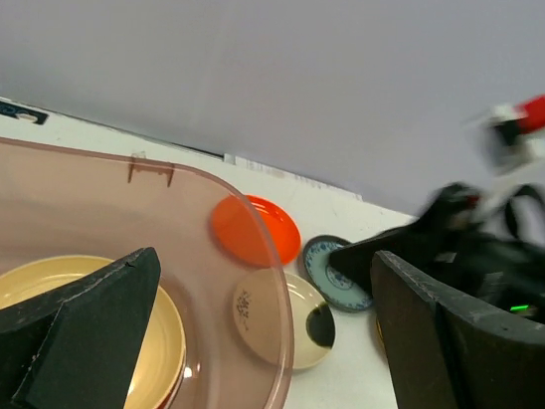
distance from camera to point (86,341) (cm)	9.6
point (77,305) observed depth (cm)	9.2
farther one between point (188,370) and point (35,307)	point (188,370)
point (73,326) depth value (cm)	9.0
